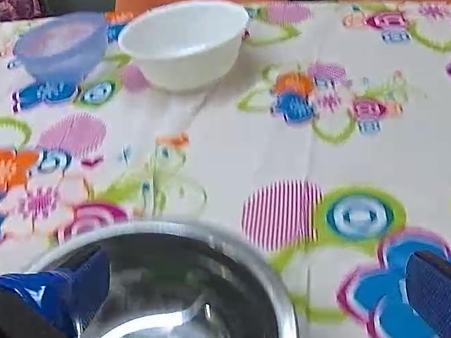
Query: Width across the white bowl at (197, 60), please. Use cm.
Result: 9.3 centimetres
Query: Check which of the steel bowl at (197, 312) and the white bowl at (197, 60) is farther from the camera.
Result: The white bowl
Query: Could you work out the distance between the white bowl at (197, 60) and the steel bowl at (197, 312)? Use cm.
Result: 22.1 centimetres
